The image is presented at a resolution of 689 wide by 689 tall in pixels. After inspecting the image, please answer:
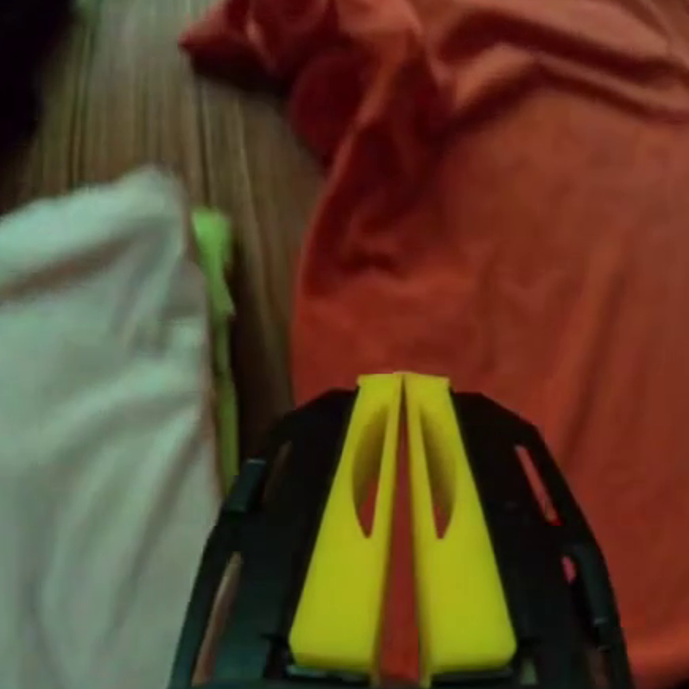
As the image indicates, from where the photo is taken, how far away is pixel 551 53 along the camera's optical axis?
399 millimetres

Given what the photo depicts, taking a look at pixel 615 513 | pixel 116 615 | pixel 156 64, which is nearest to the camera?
pixel 116 615

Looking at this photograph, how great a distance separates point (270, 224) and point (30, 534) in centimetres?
30.5

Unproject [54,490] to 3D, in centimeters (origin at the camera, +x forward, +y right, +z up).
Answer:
(25.7, -19.8, -9.2)

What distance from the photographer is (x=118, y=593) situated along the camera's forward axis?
252 mm

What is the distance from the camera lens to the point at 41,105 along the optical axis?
398 millimetres

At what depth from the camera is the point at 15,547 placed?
248 millimetres

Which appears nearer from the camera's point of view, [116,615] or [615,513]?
[116,615]

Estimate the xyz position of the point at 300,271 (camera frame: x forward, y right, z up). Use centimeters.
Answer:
(33.9, -3.4, 5.6)

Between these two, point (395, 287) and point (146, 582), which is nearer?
point (146, 582)

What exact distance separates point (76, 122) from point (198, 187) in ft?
0.581

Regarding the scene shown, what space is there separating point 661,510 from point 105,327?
1.599 feet

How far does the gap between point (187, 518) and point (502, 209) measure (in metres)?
0.345

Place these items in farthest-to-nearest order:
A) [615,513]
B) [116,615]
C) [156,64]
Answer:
[156,64] > [615,513] > [116,615]

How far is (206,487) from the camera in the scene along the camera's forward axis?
0.890 feet

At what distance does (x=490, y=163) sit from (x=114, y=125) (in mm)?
367

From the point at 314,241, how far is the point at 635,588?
1.382 ft

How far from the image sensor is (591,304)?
1.151 ft

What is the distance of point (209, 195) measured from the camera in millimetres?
384

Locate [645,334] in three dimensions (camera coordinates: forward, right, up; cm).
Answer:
(35.0, 27.4, 1.4)

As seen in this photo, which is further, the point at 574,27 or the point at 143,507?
the point at 574,27

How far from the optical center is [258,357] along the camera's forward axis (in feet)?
1.192

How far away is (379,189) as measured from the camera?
0.355 meters
